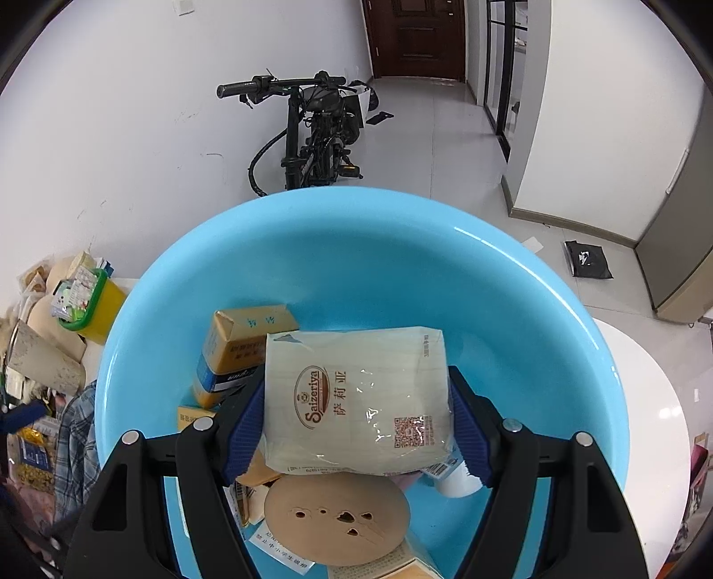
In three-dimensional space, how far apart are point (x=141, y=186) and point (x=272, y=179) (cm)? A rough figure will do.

81

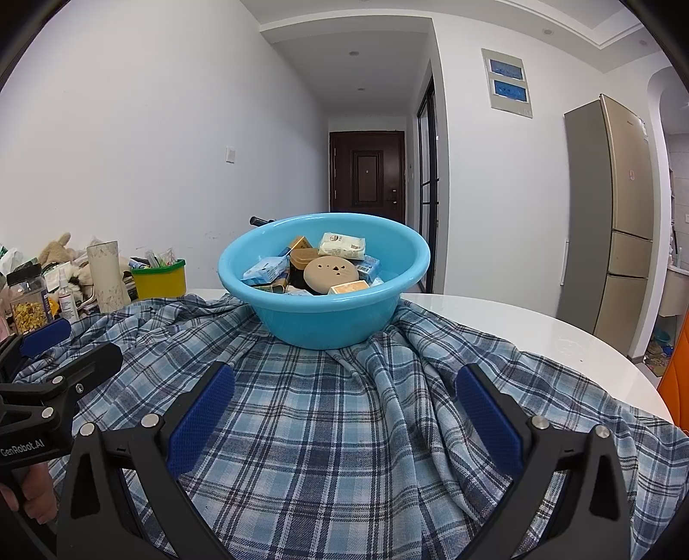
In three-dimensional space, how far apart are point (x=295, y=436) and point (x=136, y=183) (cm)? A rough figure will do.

100

